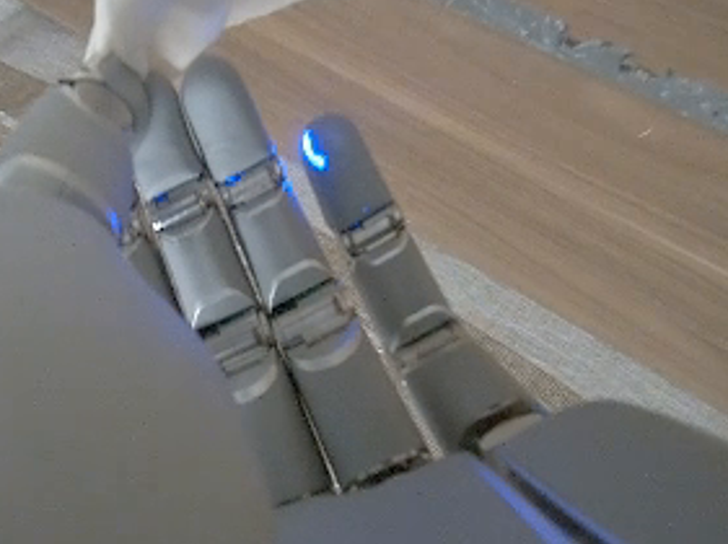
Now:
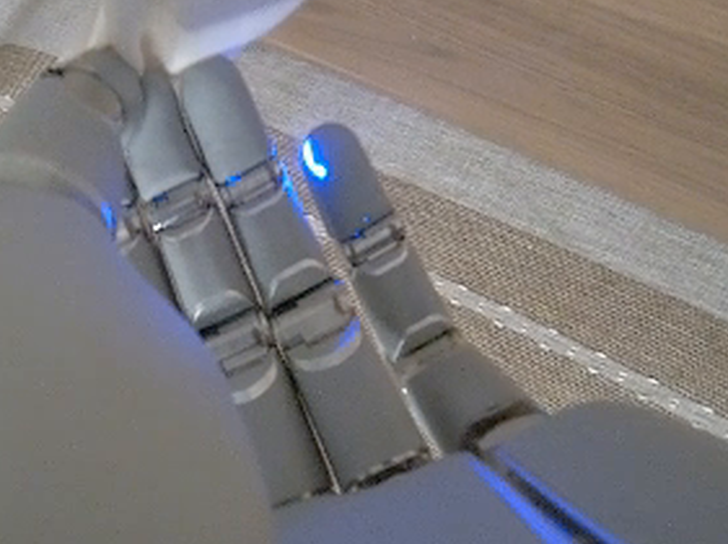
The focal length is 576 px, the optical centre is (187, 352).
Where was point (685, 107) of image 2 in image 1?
[268, 75]
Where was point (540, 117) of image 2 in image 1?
hidden
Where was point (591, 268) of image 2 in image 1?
hidden
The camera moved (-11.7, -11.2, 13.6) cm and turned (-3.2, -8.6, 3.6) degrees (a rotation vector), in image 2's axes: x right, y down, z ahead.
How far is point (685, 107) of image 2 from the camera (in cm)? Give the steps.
Match in image 1: (268, 75)
Lens distortion: small, but non-square pixels can throw off triangulation
Depth ≈ 26.0 cm
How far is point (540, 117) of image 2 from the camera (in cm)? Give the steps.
Match in image 1: hidden, so can't triangulate
Depth ≈ 33.4 cm
